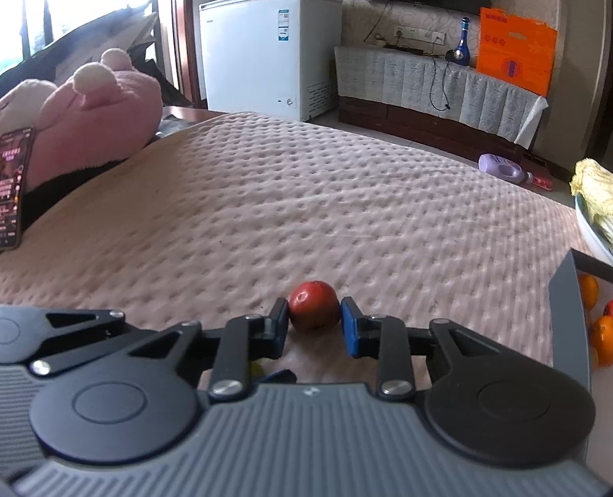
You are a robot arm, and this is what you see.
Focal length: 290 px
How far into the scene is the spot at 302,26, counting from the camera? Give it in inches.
Around 48.8 in.
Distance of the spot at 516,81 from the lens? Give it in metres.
Around 0.980 m.
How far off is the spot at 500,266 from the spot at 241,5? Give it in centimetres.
Around 189.6 cm.
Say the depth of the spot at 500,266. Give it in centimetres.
Around 20.7 cm.
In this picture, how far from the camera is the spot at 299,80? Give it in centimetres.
Around 145.4 cm.
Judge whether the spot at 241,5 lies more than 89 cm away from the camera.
Yes.
